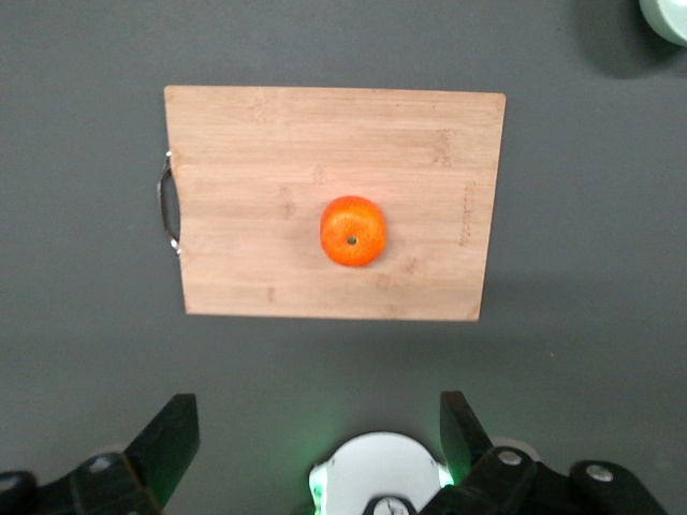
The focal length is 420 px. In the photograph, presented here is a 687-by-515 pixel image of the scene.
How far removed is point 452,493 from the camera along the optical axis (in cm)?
8.6

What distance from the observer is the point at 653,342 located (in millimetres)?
485

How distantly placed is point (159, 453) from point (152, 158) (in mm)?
377

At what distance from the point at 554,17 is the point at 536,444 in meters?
0.48

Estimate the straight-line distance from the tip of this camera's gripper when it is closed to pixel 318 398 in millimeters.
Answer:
357

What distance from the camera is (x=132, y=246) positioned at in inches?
17.82

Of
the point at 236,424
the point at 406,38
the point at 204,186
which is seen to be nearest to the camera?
the point at 406,38

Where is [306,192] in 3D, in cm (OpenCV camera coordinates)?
(-4.1, -7.1, 42.7)

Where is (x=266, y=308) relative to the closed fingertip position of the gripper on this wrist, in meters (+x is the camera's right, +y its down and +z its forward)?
(-0.079, -0.011, 0.299)

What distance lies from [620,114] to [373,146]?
0.25 m

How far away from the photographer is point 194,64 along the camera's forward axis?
0.40m

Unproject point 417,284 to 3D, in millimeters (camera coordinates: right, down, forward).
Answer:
(77, 25, 455)

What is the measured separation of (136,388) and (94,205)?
0.22 metres

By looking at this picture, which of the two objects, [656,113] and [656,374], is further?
[656,374]

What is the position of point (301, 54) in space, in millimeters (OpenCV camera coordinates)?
(-44, -201, 400)

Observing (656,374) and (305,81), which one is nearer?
(305,81)

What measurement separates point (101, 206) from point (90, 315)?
0.428 feet

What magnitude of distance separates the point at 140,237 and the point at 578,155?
1.546 feet

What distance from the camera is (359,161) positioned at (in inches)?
16.44

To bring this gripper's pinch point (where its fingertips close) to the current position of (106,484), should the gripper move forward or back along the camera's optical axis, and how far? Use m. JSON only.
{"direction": "back", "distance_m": 0.068}

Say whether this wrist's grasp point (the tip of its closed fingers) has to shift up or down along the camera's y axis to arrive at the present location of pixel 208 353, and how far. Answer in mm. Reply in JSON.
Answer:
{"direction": "down", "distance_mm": 46}

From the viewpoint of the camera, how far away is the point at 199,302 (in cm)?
46.2

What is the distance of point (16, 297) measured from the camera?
469 millimetres

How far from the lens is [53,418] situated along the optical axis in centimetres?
51.4

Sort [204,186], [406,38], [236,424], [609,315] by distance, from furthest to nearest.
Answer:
1. [236,424]
2. [609,315]
3. [204,186]
4. [406,38]

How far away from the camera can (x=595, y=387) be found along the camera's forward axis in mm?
501

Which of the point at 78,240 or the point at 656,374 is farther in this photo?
the point at 656,374
